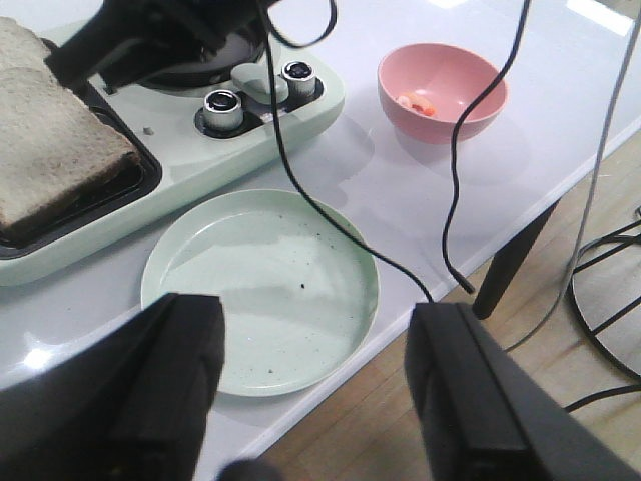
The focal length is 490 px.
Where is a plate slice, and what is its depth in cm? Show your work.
Location: (296, 288)
Edge pixels: (192, 210), (336, 367)
Span in pixels = sqrt((336 - 192)^2 + (367 - 210)^2) = 213 px
True span ≈ 17.8 cm
Distance = focal length * true span / span in pixels = 490 * 17.8 / 213 = 40.9 cm
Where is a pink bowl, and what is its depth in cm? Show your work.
Location: (446, 74)
Edge pixels: (386, 56), (463, 110)
Span in pixels = sqrt((463 - 386)^2 + (110 - 56)^2) = 94 px
True span ≈ 10.6 cm
Distance = focal length * true span / span in pixels = 490 * 10.6 / 94 = 55.3 cm
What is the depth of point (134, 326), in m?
0.094
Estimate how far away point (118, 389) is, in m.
0.079
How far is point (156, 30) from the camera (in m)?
0.283
